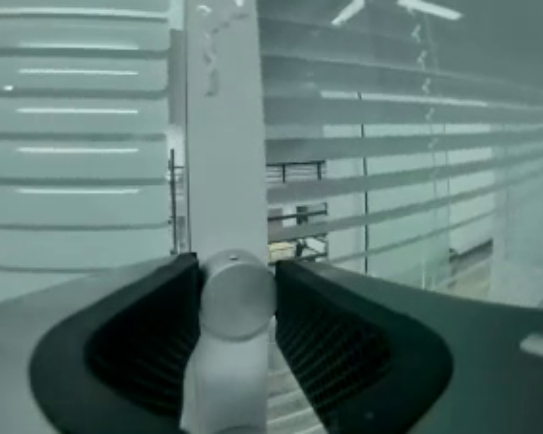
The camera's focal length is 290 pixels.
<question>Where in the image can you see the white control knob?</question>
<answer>(238,308)</answer>
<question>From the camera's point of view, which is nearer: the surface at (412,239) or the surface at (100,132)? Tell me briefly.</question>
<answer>Should be the surface at (100,132).</answer>
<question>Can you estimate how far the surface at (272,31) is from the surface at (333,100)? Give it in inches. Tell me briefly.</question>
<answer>Around 2.4 inches, point to point.</answer>
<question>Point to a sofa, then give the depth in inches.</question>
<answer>I can't see the sofa here.</answer>
